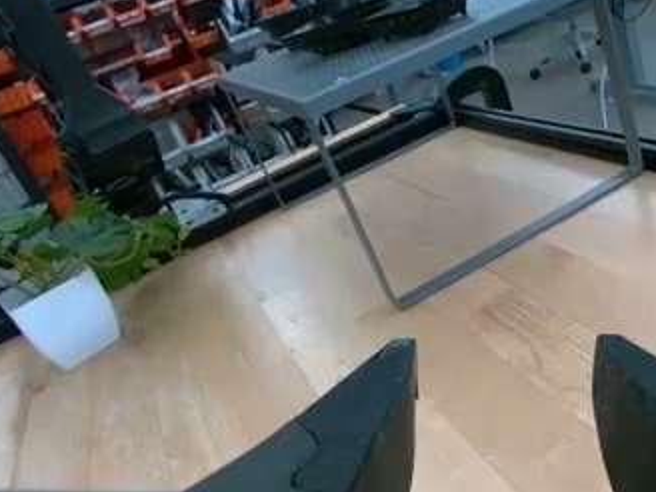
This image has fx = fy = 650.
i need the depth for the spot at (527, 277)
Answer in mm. 408
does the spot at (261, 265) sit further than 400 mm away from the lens Yes
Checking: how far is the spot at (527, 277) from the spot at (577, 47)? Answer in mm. 3326
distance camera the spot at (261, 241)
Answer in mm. 665
